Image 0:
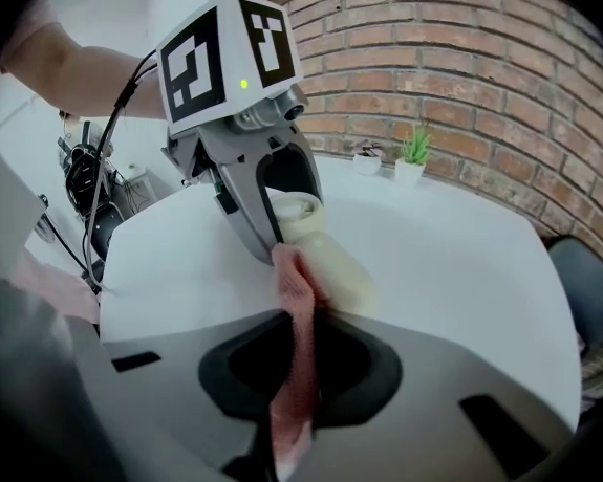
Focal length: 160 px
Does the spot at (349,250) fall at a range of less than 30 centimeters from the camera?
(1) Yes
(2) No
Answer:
(1) Yes
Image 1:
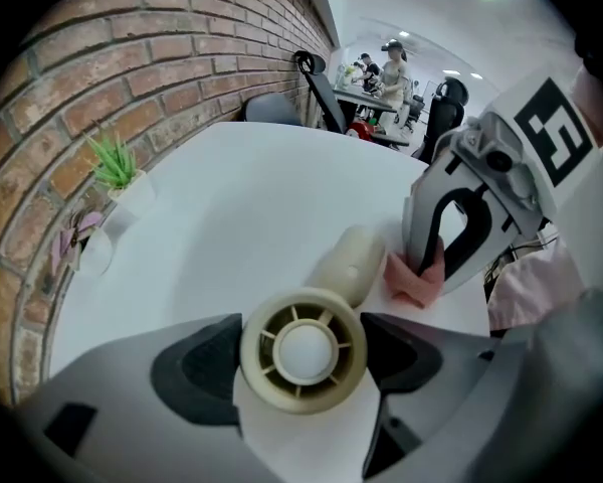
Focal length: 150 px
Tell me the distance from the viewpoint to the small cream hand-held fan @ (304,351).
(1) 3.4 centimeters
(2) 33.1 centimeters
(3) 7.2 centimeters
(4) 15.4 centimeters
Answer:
(3) 7.2 centimeters
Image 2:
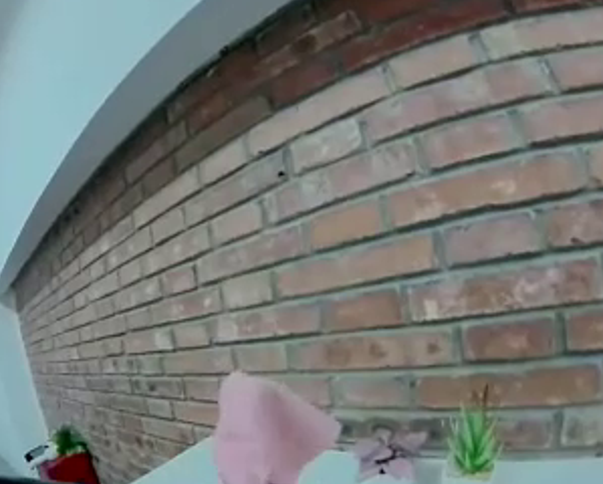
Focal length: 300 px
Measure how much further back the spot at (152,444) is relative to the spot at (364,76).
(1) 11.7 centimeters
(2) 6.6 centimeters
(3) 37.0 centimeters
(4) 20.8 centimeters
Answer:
(4) 20.8 centimeters
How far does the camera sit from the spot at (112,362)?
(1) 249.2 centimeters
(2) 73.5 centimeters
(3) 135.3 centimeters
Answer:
(2) 73.5 centimeters
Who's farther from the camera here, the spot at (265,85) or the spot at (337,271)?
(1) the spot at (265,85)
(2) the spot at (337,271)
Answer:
(1) the spot at (265,85)
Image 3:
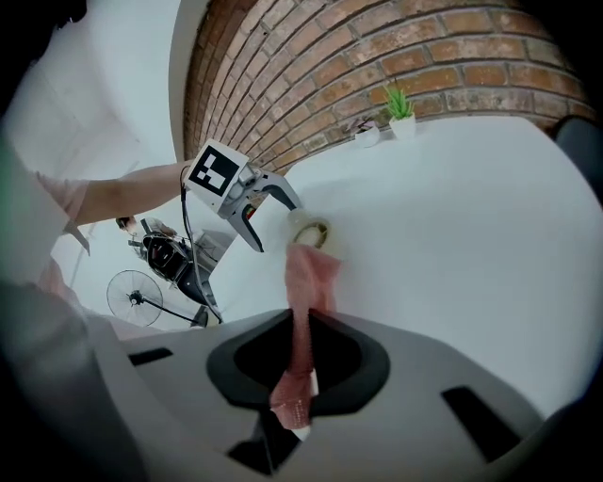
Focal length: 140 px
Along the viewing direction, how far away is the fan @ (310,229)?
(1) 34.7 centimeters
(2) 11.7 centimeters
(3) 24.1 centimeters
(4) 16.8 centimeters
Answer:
(3) 24.1 centimeters
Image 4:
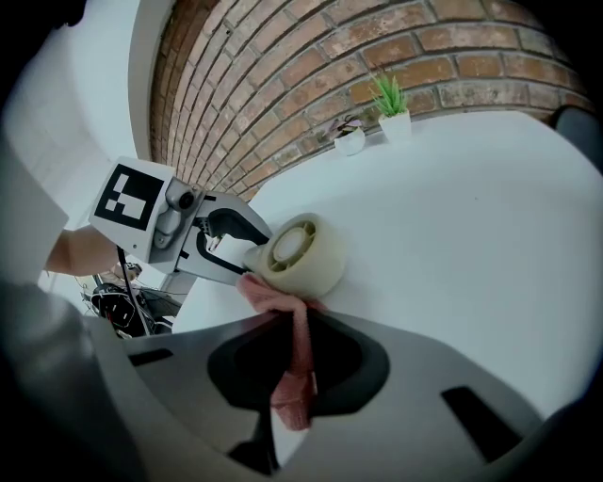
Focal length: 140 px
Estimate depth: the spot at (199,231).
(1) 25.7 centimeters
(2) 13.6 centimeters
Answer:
(2) 13.6 centimeters
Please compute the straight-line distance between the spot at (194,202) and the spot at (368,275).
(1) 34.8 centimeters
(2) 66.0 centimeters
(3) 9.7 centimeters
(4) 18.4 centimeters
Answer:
(4) 18.4 centimeters
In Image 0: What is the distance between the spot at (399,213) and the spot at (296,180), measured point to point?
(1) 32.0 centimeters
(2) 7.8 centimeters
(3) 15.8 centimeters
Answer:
(3) 15.8 centimeters
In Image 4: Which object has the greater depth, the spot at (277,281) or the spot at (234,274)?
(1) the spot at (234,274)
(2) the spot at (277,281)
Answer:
(1) the spot at (234,274)
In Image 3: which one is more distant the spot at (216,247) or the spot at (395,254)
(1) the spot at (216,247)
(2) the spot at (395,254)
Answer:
(1) the spot at (216,247)
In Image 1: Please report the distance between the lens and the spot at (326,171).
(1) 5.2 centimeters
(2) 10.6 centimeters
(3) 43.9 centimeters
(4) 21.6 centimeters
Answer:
(4) 21.6 centimeters
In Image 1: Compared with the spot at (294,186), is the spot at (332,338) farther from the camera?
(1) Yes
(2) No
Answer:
(2) No
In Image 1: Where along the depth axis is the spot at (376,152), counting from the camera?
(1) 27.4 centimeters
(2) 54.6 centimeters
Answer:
(1) 27.4 centimeters
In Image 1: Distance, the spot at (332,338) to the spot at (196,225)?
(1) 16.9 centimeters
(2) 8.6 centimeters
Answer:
(1) 16.9 centimeters
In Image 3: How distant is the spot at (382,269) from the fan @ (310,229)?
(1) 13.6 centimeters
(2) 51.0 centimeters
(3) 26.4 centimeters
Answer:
(1) 13.6 centimeters
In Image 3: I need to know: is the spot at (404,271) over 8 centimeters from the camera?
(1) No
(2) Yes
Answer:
(2) Yes
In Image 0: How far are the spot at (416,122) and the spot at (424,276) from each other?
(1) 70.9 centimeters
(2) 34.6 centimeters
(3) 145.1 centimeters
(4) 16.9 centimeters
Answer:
(2) 34.6 centimeters
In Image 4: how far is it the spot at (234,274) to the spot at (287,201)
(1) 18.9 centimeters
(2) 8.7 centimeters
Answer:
(1) 18.9 centimeters
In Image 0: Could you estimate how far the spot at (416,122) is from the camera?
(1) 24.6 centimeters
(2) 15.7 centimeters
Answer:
(1) 24.6 centimeters
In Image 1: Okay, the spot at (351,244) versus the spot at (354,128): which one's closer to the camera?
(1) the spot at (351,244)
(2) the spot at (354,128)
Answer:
(1) the spot at (351,244)
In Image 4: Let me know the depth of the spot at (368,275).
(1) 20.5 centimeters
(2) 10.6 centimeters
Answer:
(2) 10.6 centimeters
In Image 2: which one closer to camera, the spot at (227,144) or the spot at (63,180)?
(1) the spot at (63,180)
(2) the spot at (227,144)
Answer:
(2) the spot at (227,144)
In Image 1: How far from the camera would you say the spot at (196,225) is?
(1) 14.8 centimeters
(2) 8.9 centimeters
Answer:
(1) 14.8 centimeters
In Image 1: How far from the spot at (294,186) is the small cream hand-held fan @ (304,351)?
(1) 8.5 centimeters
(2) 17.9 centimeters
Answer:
(2) 17.9 centimeters
